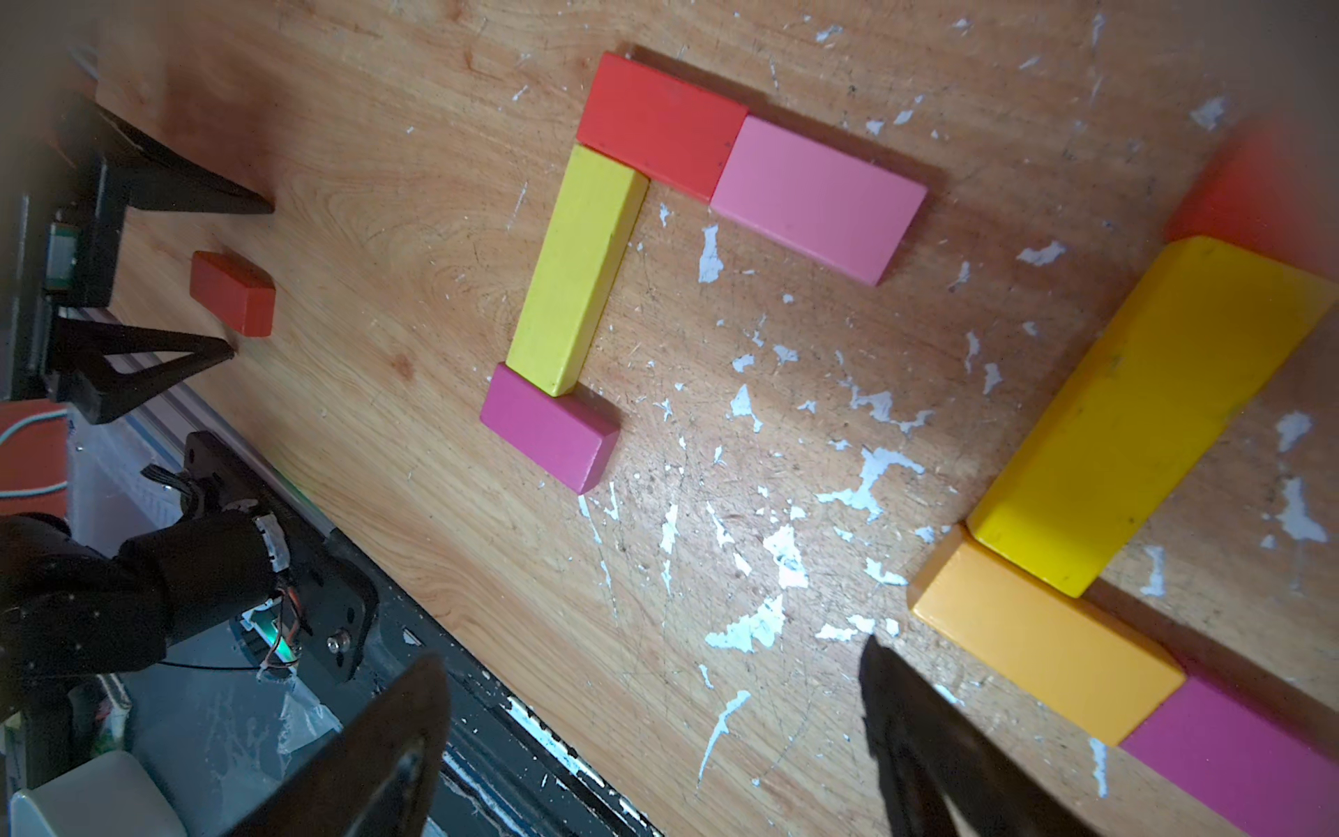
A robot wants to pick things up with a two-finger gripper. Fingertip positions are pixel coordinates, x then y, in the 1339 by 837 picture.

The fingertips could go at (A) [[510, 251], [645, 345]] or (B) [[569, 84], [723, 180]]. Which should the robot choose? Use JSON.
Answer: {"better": "A", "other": "finger_hits_object"}

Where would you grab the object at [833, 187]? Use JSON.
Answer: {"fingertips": [[669, 234], [674, 36]]}

